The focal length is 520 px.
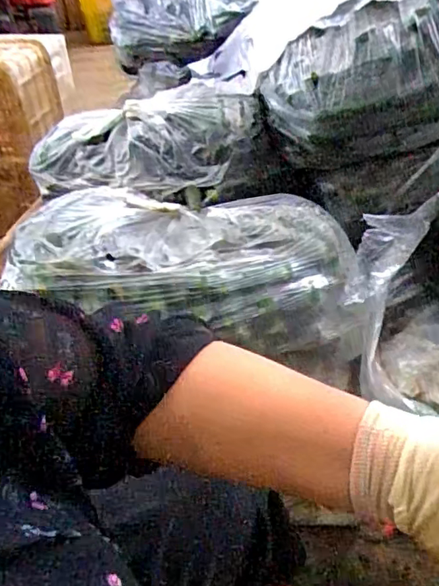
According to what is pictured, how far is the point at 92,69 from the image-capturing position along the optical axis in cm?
246.4

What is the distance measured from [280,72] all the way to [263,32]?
24.0cm

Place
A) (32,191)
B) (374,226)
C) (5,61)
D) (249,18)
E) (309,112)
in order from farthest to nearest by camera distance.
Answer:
(32,191) > (5,61) > (249,18) > (309,112) > (374,226)

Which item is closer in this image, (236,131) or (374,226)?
(374,226)

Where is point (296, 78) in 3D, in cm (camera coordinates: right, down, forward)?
(12.3, -34.4, 83.3)

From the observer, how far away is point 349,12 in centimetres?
80.8

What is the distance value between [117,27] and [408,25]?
0.71 metres

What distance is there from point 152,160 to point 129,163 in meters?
0.04

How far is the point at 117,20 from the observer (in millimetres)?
1195

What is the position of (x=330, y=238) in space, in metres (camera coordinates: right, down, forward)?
(0.159, -0.079, 0.748)

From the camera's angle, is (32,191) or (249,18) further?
(32,191)

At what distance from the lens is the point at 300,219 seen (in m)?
0.78

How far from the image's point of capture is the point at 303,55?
82.8 cm

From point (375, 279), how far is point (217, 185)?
0.30 meters

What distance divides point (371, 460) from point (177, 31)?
1077mm

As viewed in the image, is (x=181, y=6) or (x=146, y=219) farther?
(x=181, y=6)

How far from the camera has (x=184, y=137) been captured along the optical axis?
88.1 cm

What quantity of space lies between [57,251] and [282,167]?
42.5 centimetres

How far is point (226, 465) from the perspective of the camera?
1.052 ft

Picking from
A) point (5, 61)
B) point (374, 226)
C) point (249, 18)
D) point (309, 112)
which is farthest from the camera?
point (5, 61)

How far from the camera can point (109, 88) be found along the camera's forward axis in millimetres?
2378

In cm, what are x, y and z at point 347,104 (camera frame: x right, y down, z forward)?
(19.6, -28.7, 79.4)

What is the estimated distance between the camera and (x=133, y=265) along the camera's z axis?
2.199 feet
